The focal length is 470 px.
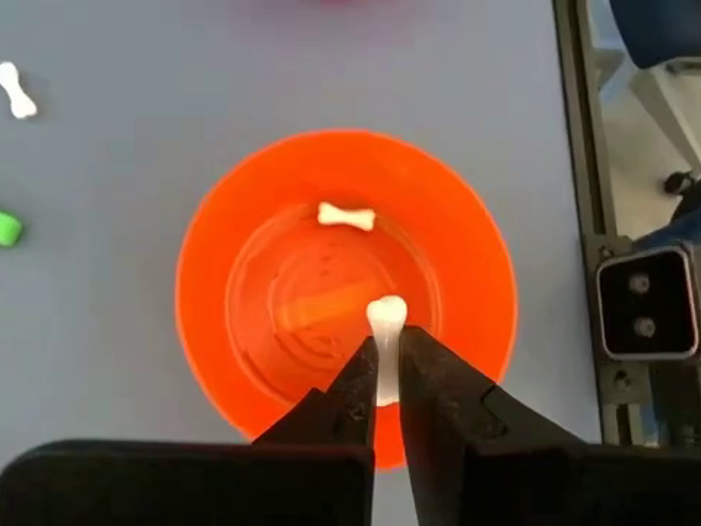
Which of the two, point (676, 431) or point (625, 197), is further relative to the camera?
point (625, 197)

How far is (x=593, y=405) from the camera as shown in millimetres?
221

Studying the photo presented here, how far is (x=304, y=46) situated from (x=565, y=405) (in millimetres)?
210

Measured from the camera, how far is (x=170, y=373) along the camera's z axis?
18.4 centimetres

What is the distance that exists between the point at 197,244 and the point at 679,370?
0.190 m

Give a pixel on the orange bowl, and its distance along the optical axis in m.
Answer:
(219, 292), 0.183 m

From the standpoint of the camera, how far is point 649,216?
1.204m

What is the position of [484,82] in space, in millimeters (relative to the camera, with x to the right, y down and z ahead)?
(69, -94, 251)

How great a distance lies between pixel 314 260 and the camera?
0.206m

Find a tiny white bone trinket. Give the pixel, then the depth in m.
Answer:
(386, 319), 0.101 m

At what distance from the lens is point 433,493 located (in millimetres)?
71

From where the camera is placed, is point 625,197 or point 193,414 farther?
point 625,197

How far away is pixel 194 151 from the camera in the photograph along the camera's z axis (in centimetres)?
20.8

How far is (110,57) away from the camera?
0.210 m

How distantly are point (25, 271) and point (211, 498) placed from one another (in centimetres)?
19.0

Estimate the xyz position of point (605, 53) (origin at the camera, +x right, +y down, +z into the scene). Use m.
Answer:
(0.568, -0.469, 1.085)

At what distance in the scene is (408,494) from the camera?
193 mm

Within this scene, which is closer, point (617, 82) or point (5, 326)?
point (5, 326)

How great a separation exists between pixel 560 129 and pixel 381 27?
0.107 metres
